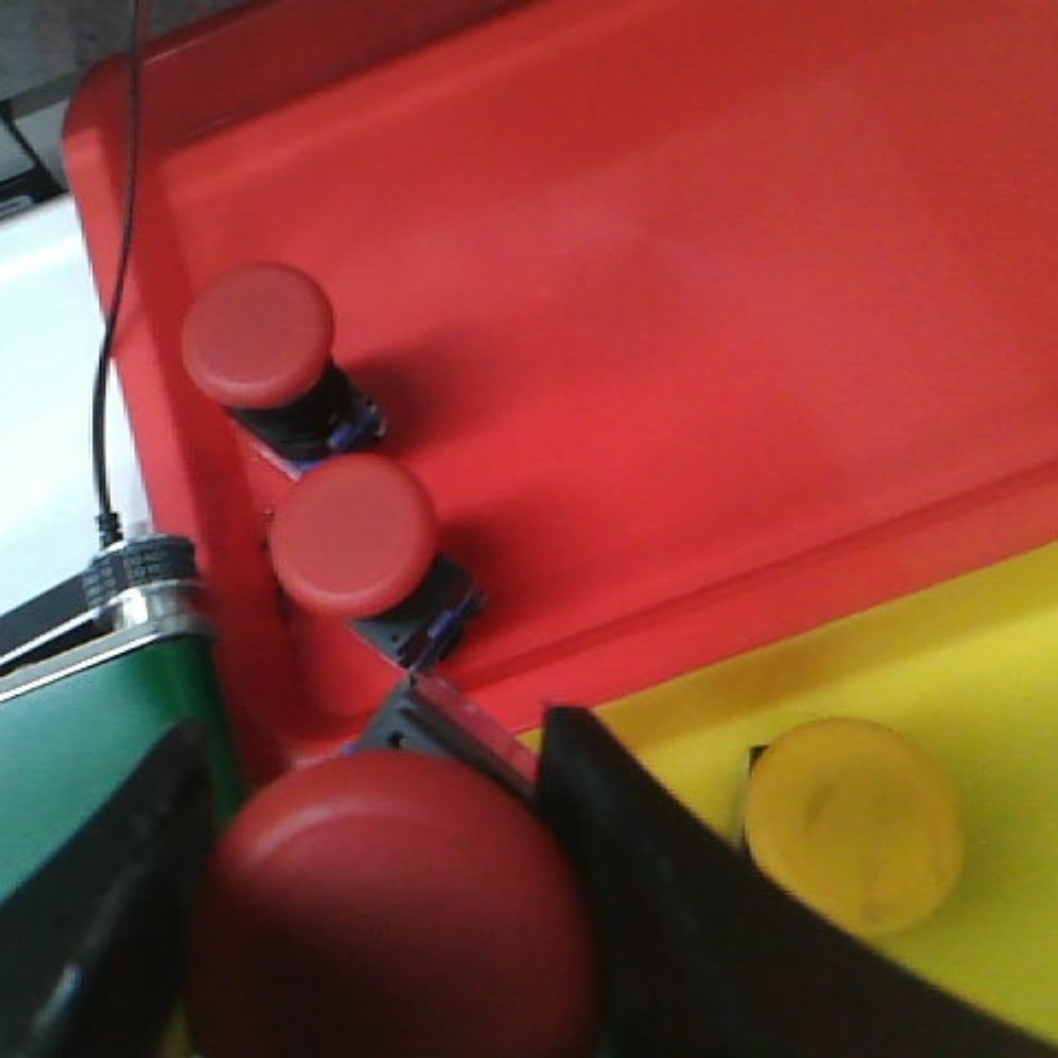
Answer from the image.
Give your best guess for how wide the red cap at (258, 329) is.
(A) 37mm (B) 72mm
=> A
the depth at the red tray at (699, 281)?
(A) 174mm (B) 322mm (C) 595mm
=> B
